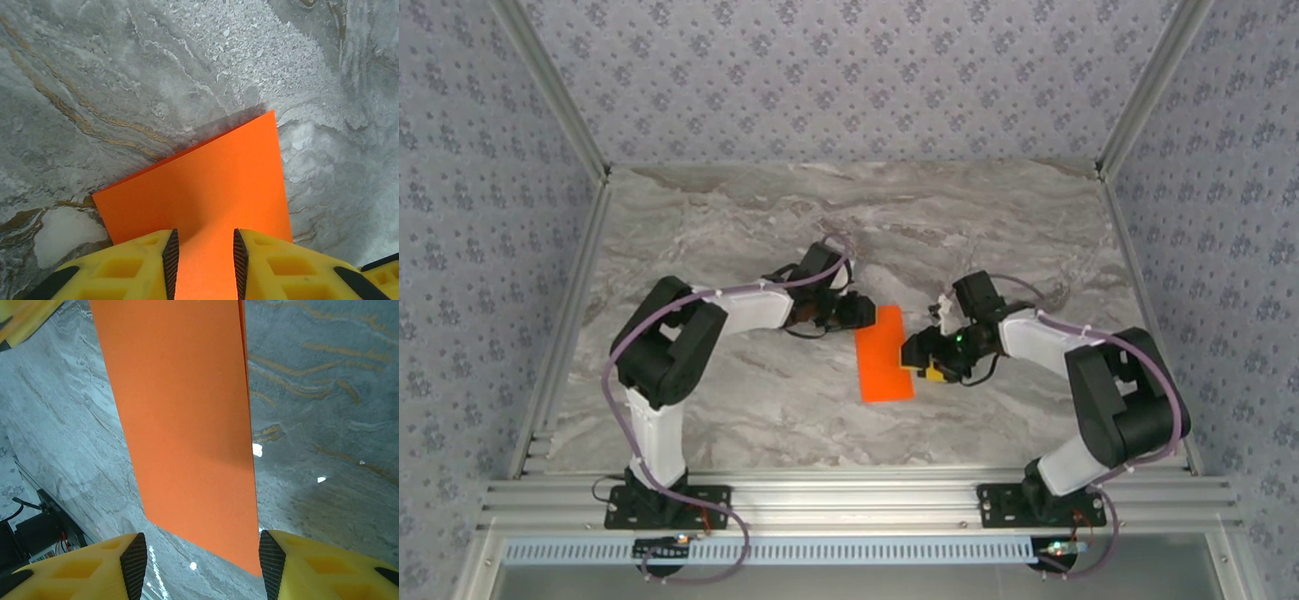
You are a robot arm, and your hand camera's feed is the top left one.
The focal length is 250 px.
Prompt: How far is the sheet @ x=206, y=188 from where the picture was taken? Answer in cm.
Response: 11 centimeters

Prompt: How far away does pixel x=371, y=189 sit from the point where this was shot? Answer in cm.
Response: 22 centimeters

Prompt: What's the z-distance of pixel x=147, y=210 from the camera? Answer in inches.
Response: 4 inches

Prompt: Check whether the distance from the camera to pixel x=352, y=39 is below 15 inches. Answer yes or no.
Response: yes

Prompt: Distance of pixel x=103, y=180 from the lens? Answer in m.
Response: 0.09 meters

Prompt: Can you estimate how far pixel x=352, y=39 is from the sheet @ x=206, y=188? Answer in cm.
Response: 16 centimeters

